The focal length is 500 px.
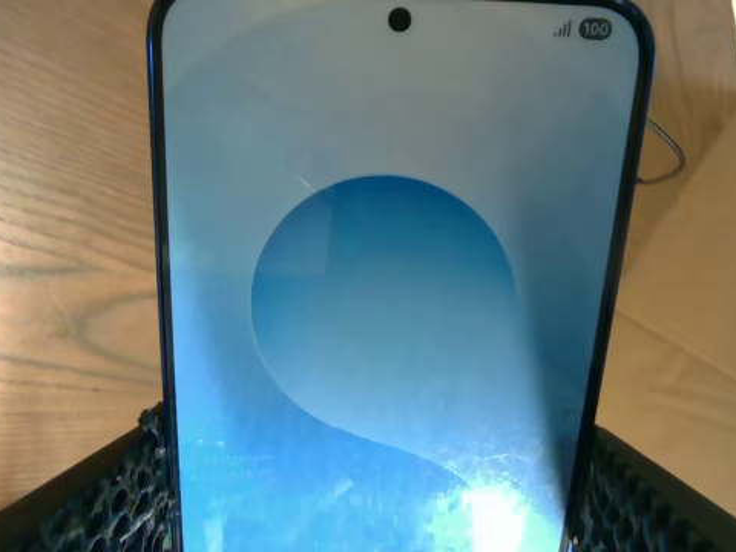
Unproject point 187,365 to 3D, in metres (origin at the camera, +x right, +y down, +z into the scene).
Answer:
(-0.030, 0.015, 0.083)

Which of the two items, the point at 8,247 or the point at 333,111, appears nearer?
the point at 333,111

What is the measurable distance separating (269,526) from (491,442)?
0.043 meters

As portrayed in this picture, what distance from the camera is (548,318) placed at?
78 millimetres

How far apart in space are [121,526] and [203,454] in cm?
1.6

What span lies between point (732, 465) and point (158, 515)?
86.2 cm

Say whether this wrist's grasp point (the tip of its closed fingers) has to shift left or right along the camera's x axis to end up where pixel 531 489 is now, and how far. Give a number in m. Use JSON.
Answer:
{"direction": "right", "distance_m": 0.027}

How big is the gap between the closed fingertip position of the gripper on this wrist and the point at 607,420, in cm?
87.2

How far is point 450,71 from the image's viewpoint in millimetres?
69

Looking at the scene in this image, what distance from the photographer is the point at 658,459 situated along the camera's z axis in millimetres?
770

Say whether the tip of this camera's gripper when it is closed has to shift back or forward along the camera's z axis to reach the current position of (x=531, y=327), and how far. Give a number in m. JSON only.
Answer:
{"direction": "back", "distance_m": 0.017}

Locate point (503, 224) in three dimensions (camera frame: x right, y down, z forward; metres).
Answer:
(0.021, -0.008, 0.075)

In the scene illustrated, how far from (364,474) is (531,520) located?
0.030 metres

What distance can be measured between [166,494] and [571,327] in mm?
78

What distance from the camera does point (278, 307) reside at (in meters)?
0.079

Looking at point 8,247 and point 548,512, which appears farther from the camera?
point 8,247

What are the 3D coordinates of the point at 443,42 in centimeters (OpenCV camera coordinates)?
(1.1, -3.2, 6.8)

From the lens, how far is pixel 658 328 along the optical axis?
808mm

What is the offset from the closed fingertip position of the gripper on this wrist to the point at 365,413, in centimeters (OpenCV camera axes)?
(-0.1, -1.1, -1.3)

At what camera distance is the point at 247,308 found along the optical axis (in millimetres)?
79

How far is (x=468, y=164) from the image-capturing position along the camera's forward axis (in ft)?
0.238

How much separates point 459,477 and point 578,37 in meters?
0.071

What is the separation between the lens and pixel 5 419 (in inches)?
12.67

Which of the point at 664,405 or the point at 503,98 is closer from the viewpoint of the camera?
the point at 503,98

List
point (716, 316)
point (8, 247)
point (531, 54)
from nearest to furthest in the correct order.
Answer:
point (531, 54), point (8, 247), point (716, 316)

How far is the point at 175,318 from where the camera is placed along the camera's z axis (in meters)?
0.082

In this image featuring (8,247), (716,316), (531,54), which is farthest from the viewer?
(716,316)
